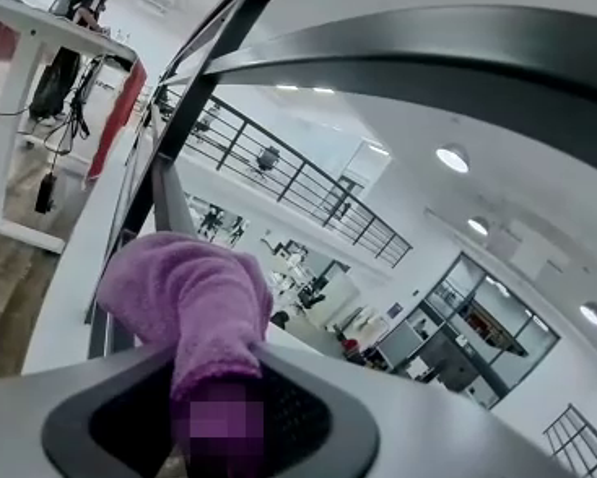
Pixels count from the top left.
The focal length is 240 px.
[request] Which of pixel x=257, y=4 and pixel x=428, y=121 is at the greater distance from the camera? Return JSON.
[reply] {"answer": "pixel x=428, y=121"}
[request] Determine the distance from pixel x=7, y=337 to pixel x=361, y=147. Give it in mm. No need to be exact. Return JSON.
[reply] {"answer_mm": 6948}
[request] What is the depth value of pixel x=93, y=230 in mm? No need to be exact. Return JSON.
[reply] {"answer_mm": 760}
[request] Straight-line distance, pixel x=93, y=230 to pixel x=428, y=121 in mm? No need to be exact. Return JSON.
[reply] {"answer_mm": 5527}
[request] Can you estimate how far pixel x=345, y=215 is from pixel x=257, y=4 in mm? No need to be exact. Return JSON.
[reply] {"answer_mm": 5417}
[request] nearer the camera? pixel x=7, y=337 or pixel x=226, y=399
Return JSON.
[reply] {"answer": "pixel x=226, y=399"}
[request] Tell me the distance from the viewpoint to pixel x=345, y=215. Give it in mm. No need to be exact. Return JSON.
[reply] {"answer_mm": 5617}
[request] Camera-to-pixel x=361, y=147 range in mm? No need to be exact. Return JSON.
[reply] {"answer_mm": 6292}
